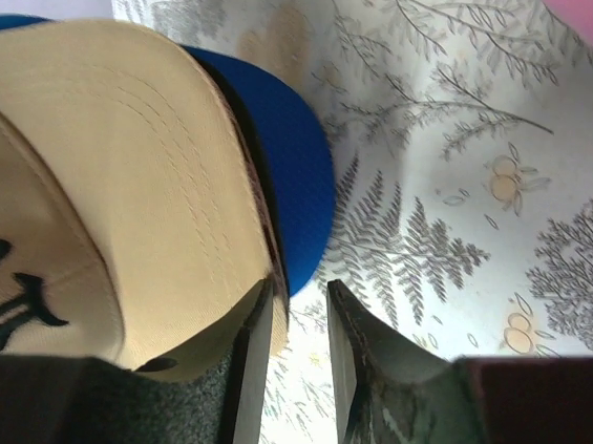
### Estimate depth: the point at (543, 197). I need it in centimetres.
Around 14.1 centimetres.

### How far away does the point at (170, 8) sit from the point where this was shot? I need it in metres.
The depth is 0.366 metres.

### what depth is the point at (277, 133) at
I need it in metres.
It's 0.175 metres away.

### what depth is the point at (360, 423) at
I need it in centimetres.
The camera is 6.8 centimetres from the point at (360, 423).

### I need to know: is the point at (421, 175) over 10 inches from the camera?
No.

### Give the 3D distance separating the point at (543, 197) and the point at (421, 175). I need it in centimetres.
5.2 centimetres

